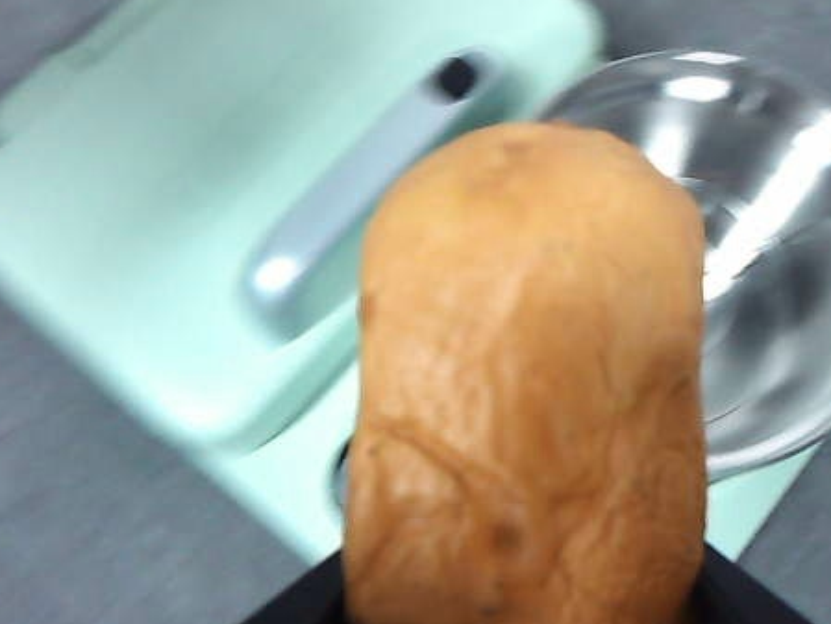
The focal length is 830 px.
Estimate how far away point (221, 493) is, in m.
0.404
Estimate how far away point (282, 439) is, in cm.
35.6
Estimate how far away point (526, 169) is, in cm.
10.4
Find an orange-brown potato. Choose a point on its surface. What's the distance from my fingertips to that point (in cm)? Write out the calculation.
Where the fingertips would meet: pixel (525, 567), depth ≈ 12.3 cm
Orange-brown potato: pixel (526, 443), depth ≈ 9.5 cm
Forward = object depth − fingertip depth = 9.5 − 12.3 = -2.8 cm
Right of the fingertips ≈ 0.0 cm
Down from the fingertips ≈ -2.1 cm
Straight-line distance = √(forward² + right² + down²) = √((-2.8)² + 0.0² + (-2.1)²) = 3.5 cm
